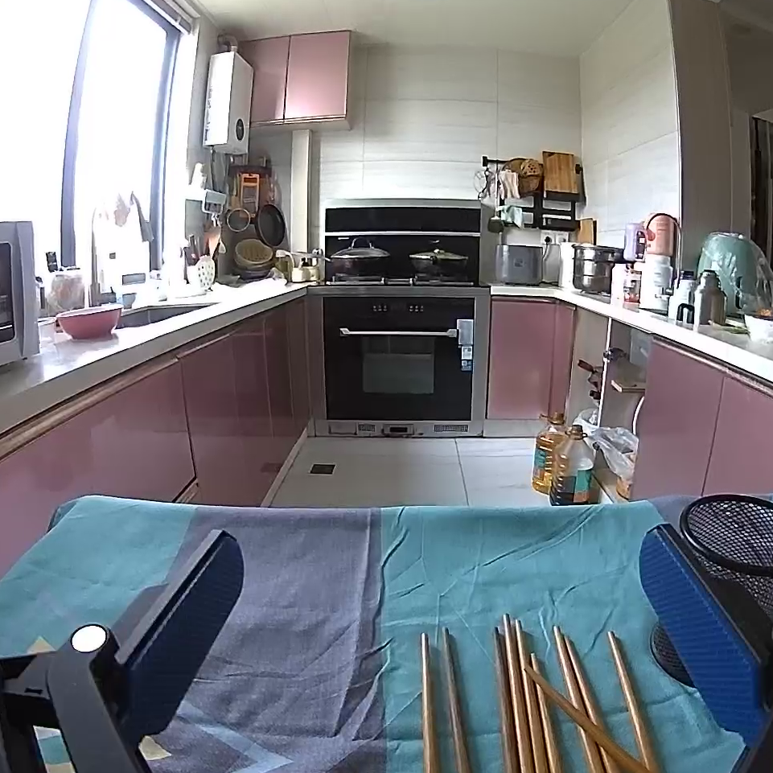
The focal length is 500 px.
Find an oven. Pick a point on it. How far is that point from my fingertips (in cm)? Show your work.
Where the fingertips would meet: pixel (438, 521), depth ≈ 13.1 cm
Oven: pixel (397, 356), depth ≈ 240.3 cm
Forward = object depth − fingertip depth = 240.3 − 13.1 = 227.2 cm
Right of the fingertips ≈ -20.4 cm
Down from the fingertips ≈ -21.0 cm
Distance = √(forward² + right² + down²) = √(227.2² + (-20.4)² + (-21.0)²) = 229.1 cm
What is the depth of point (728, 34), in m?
1.726
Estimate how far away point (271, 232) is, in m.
2.604
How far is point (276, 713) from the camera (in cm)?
21.1
